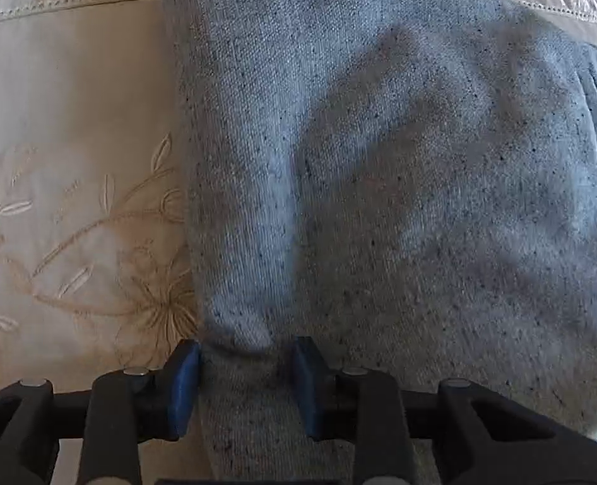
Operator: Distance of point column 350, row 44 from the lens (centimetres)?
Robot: 16.6 centimetres
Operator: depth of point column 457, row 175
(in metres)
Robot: 0.156 metres
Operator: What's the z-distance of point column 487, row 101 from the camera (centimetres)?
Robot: 16.6 centimetres
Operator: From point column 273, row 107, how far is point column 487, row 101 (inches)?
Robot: 3.3 inches
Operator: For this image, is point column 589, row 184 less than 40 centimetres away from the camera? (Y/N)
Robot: Y
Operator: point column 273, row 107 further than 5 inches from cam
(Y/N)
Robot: Y
